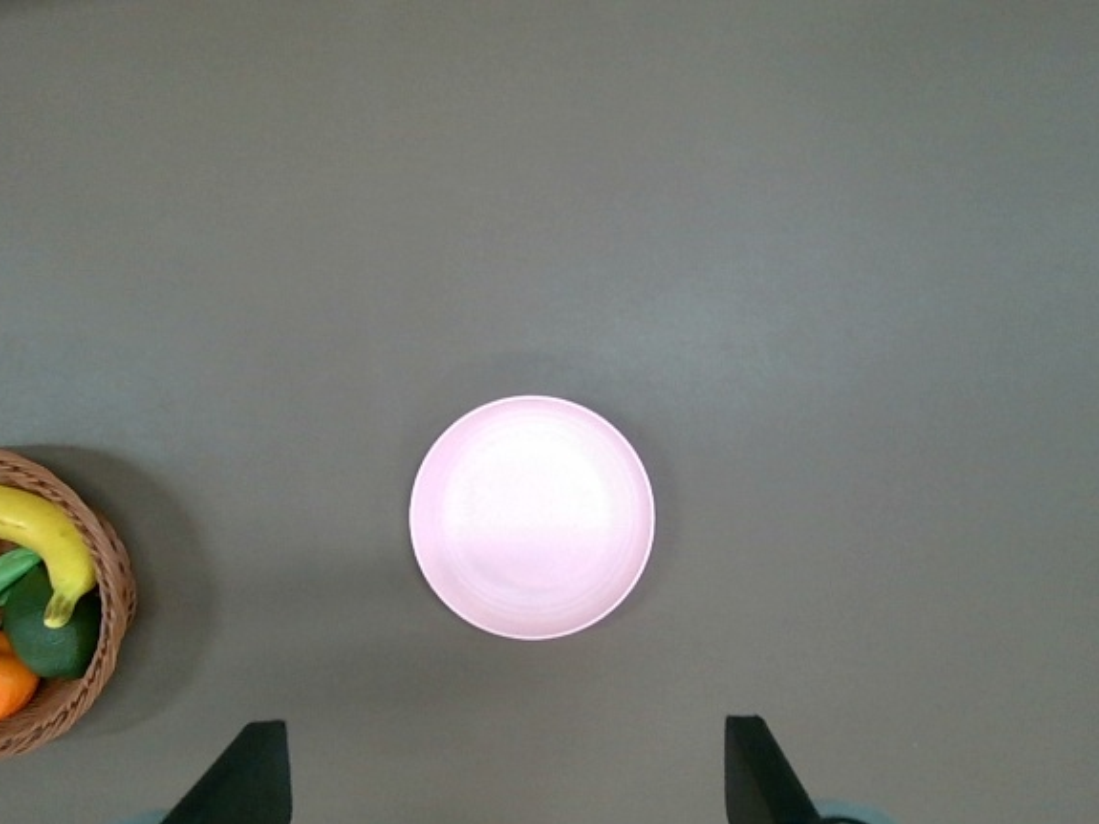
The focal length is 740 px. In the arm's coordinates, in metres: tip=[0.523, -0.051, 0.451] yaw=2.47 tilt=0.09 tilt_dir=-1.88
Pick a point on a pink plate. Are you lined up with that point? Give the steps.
Pink plate: pixel (534, 501)
Going straight down, the gripper lands at: (556, 516)
Error right in the picture ≈ -0.019 m
Error up in the picture ≈ 0.013 m
Picture right, in the arm's axes = (cos(yaw), sin(yaw)) = (cos(2.47), sin(2.47)) = (-0.783, 0.622)
Picture up, in the arm's axes = (-sin(yaw), cos(yaw)) = (-0.622, -0.783)
Move = error right × picture right + error up × picture up = -0.019 × (-0.783, 0.622) + 0.013 × (-0.622, -0.783) = (0.007, -0.022) m
Target = tip + move = (0.523, -0.051) + (0.007, -0.022) = (0.530, -0.073) m
Length of the move = √(0.007² + (-0.022)²) = 0.023 m
Lined up (within 0.02 m)? 0.023 ≥ 0.02, so no
